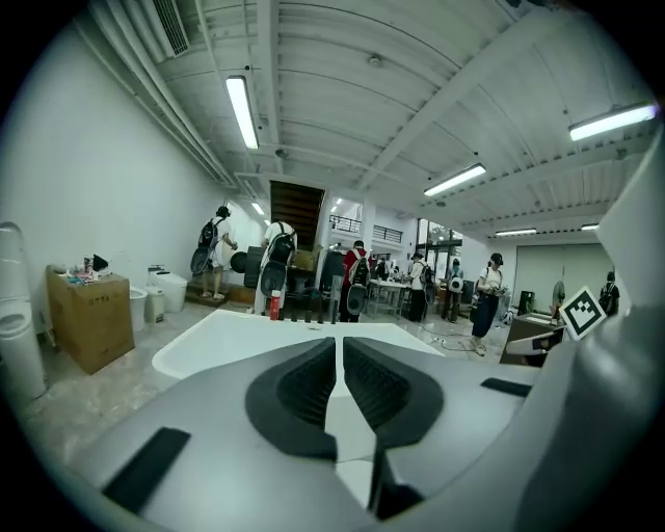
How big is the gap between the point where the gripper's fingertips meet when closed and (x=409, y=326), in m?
3.297

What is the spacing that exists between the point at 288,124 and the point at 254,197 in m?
2.750

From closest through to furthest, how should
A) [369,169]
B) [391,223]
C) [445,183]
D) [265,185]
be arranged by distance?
[445,183] → [369,169] → [265,185] → [391,223]

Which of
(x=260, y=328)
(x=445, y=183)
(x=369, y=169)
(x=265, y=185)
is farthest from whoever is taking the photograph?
(x=265, y=185)

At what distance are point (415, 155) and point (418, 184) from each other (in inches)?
34.58

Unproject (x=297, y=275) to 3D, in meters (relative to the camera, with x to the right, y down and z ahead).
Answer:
(-0.671, 0.251, 2.702)

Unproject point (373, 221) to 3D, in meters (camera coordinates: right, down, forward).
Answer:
(0.840, -0.888, 3.360)

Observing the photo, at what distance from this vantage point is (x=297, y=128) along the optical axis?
71.40 inches

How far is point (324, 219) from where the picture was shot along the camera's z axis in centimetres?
336.5

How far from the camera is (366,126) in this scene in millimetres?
1659

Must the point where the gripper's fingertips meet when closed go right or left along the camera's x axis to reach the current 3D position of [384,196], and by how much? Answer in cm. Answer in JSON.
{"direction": "right", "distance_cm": 115.4}

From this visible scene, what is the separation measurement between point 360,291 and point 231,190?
4178 mm

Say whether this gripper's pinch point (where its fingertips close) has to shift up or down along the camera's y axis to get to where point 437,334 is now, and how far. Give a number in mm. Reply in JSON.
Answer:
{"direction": "down", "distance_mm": 1294}

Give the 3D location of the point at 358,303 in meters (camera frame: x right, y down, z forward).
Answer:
(0.357, 0.650, 2.332)

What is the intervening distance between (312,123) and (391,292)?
3594 millimetres

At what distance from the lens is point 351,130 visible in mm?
1773

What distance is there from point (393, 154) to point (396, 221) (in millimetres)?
3963

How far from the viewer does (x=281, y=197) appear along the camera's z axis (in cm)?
358.3

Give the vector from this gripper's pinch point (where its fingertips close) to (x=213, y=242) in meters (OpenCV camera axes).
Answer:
(-2.020, -0.368, 2.070)

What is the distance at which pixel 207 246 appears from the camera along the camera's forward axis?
214.0 cm

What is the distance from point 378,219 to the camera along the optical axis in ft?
18.224

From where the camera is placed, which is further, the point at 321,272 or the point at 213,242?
the point at 321,272

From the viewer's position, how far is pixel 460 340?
7.035ft

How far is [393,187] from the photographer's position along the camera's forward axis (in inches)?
123.37

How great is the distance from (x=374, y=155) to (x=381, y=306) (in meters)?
3.029

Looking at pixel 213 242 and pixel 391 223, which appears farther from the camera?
pixel 391 223
